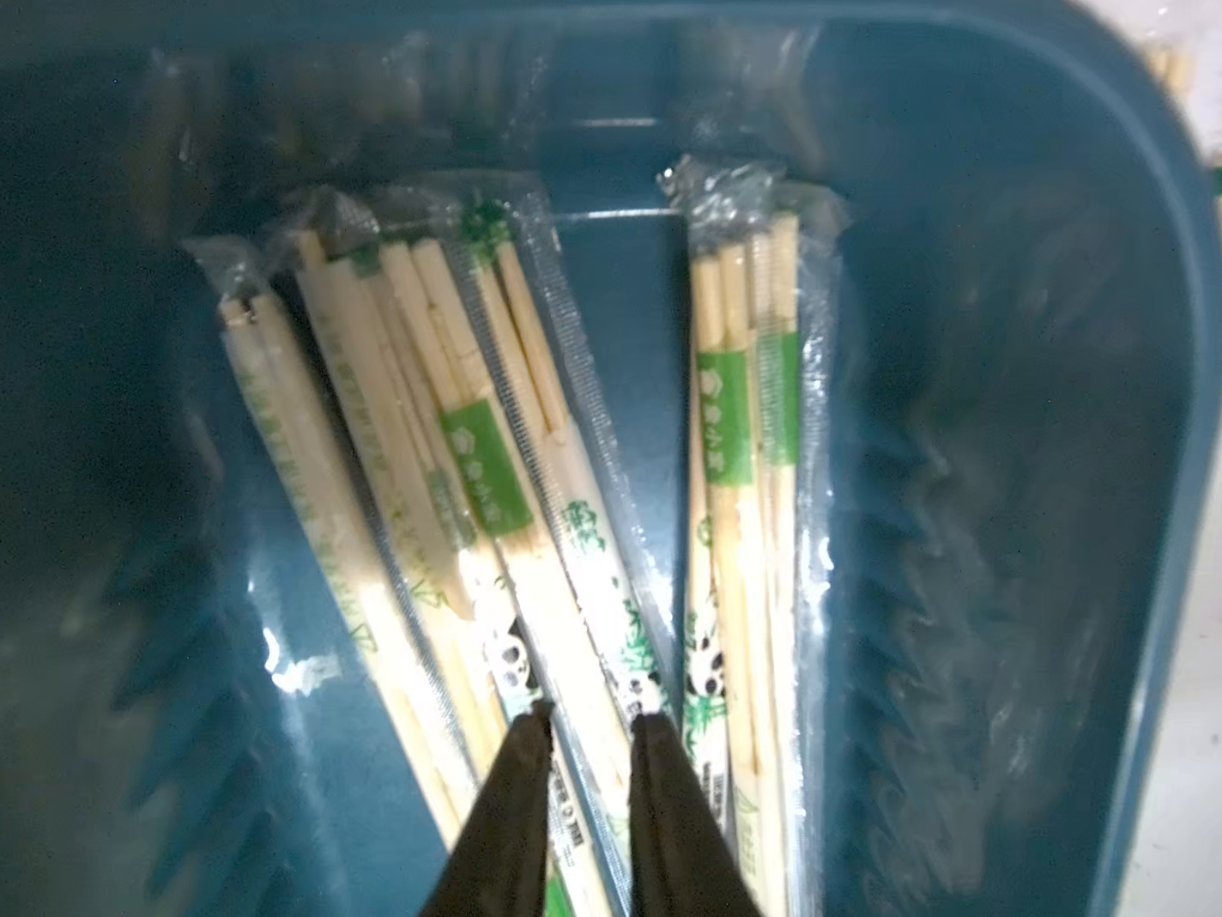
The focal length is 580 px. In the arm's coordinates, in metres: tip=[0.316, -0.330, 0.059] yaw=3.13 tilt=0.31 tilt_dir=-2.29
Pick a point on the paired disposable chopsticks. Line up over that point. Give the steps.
Paired disposable chopsticks: pixel (528, 581)
Spot straight below the gripper: (561, 616)
Gap right in the picture ≈ -0.007 m
Gap up in the picture ≈ 0.008 m
Picture right, in the arm's axes = (cos(yaw), sin(yaw)) = (cos(3.13), sin(3.13)) = (-1.000, 0.012)
Picture up, in the arm's axes = (-sin(yaw), cos(yaw)) = (-0.012, -1.000)
Move = gap right * picture right + gap up * picture up = -0.007 * (-1.000, 0.012) + 0.008 * (-0.012, -1.000) = (0.007, -0.008) m
Goal = tip + move = (0.316, -0.330) + (0.007, -0.008) = (0.323, -0.338) m
Distance to move = sqrt(0.007^2 + (-0.008)^2) = 0.011 m
Lined up to begin with (within 0.02 m)? 0.011 < 0.02, so yes
